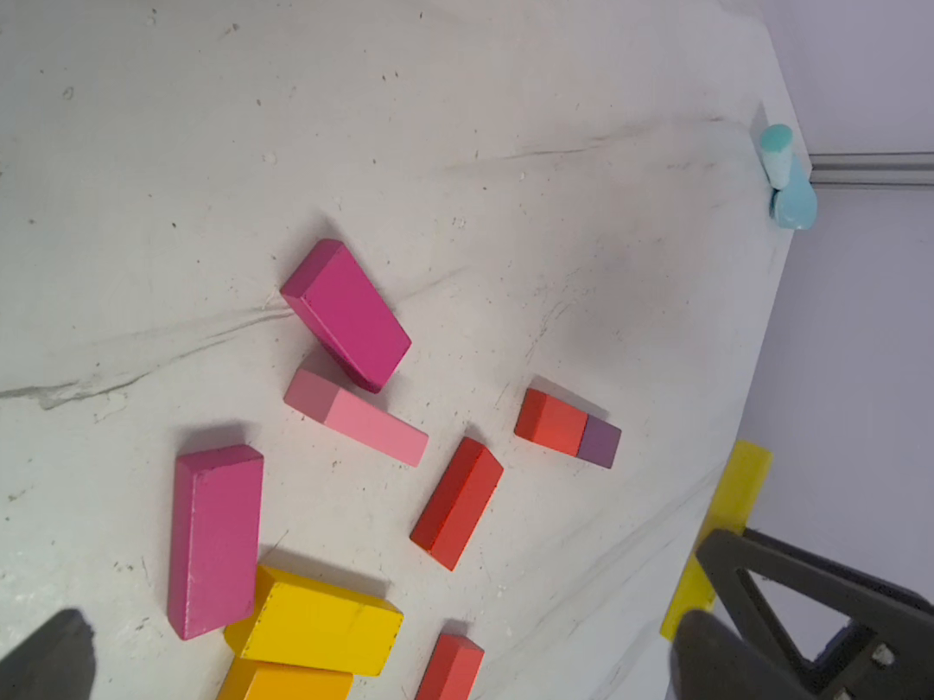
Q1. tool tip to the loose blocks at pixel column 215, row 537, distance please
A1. 132 millimetres away.

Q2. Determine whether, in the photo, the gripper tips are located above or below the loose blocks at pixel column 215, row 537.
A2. The gripper tips appear below the loose blocks at pixel column 215, row 537 in the photo.

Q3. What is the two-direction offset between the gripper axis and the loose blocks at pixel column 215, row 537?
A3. It's 62 millimetres left and 73 millimetres down.

